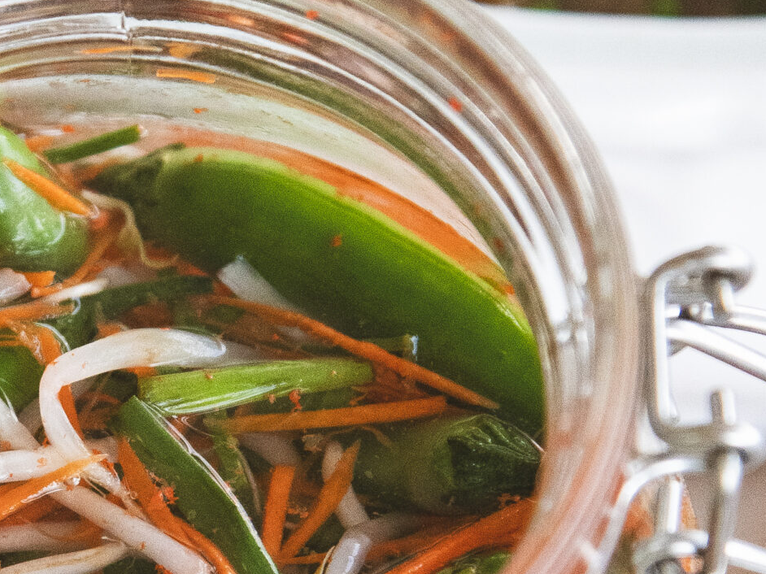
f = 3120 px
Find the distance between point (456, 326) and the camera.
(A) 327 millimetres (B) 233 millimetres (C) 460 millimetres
(A) 327 millimetres
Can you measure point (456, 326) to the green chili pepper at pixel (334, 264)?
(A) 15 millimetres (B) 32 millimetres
(A) 15 millimetres
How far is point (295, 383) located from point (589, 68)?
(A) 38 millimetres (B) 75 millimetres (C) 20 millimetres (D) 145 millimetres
(B) 75 millimetres
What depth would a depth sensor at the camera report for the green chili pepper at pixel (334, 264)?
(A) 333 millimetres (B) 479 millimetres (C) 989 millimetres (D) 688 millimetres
(A) 333 millimetres
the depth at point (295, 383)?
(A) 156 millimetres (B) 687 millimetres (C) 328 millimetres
(C) 328 millimetres
